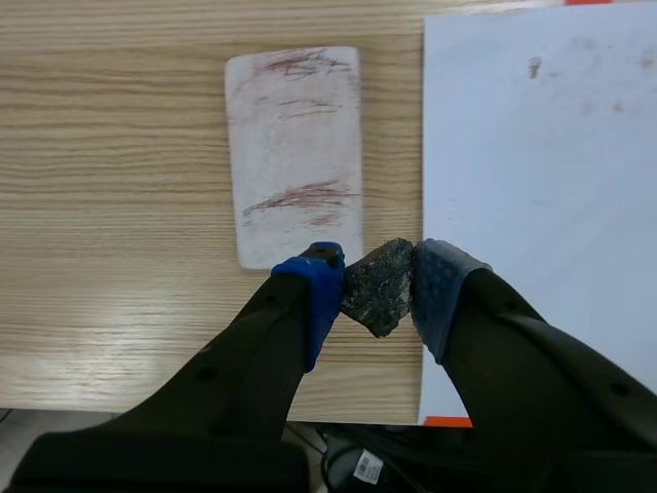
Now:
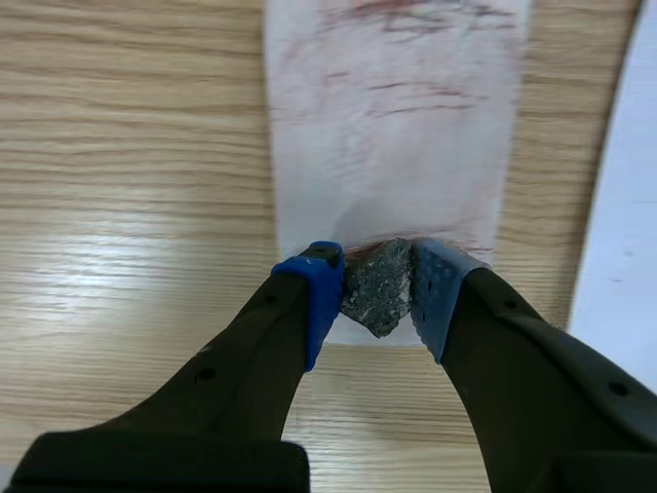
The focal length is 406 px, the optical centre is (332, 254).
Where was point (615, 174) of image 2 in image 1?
[434, 151]
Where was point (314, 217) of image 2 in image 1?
[254, 179]
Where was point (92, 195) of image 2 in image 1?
[125, 181]
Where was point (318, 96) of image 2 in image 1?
[253, 109]
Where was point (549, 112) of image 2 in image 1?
[388, 117]
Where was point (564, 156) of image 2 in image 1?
[402, 142]
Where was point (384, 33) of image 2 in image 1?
[285, 76]
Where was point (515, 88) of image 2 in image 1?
[357, 100]
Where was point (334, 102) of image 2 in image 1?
[261, 112]
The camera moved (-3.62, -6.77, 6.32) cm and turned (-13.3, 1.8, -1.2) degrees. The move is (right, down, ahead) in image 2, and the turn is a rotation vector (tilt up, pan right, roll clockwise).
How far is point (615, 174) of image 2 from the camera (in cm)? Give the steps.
In image 1: (434, 151)
Lens distortion: small
With the camera's turn undone = (434, 151) rotated by (13.3, -1.8, 1.2) degrees = (433, 46)
Disparity in x = 433 − 615 = -182 px
Pixels from centre = 433 − 332 = 101 px
Depth = (focal length × move right − pixels from centre × move ahead) ÷ disparity = (406 × (-3.62) − 101 × 6.32) ÷ (-182) = (-1469.72 − 638.32) ÷ (-182) = -2108.04 ÷ (-182) = 11.6 cm
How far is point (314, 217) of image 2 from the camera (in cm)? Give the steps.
In image 1: (254, 179)
Lens distortion: small
With the camera's turn undone = (254, 179) rotated by (13.3, -1.8, 1.2) degrees = (237, 72)
Disparity in y = 72 − 217 = -145 px
Pixels from centre = 72 − 254 = -182 px
Depth = (focal length × move down − pixels from centre × move ahead) ÷ disparity = (406 × (-6.77) − (-182) × 6.32) ÷ (-145) = (-2748.62 − (-1150.24)) ÷ (-145) = -1598.38 ÷ (-145) = 11.0 cm
